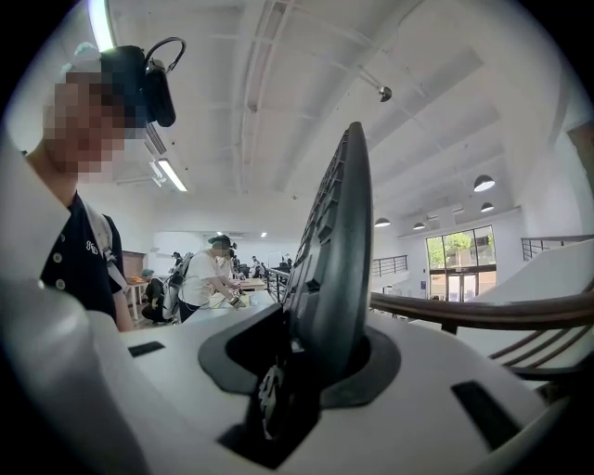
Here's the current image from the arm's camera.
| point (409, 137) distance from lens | 2.25 m. |
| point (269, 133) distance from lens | 2.26 m. |
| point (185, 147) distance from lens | 2.01 m. |
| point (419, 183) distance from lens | 3.59 m. |
